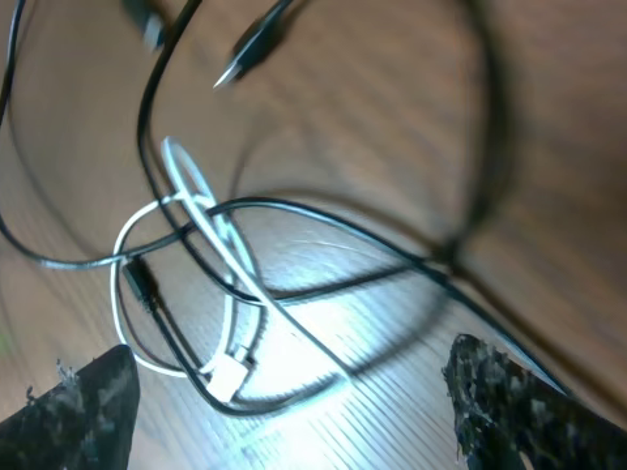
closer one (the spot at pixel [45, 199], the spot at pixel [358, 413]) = spot at pixel [358, 413]
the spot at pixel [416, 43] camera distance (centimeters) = 16
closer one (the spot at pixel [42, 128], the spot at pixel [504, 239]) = spot at pixel [504, 239]
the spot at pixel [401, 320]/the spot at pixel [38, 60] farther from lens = spot at pixel [38, 60]
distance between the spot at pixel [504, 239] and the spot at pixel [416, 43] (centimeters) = 8
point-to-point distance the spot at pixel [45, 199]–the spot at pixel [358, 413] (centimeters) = 24
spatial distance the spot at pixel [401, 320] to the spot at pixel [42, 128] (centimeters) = 26
